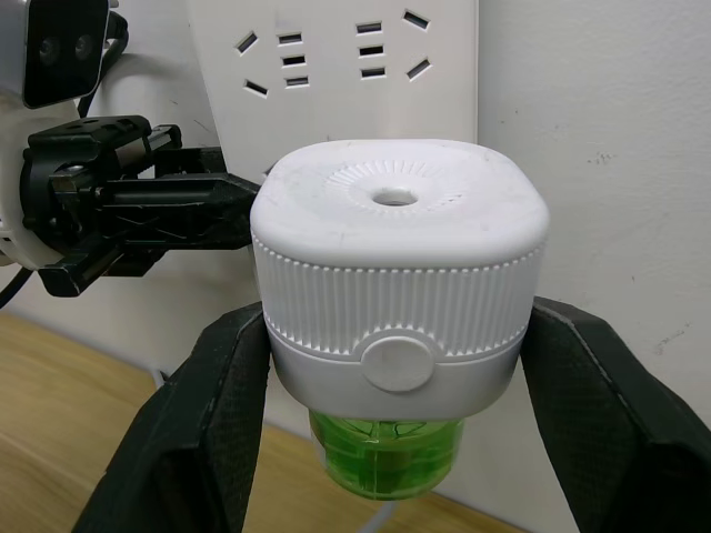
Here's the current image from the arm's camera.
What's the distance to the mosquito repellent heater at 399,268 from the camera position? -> 7.2 centimetres.
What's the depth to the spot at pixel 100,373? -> 39.8 centimetres.
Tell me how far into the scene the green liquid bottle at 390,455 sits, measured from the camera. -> 10.1 centimetres.
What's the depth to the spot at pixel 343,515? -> 28.2 centimetres.
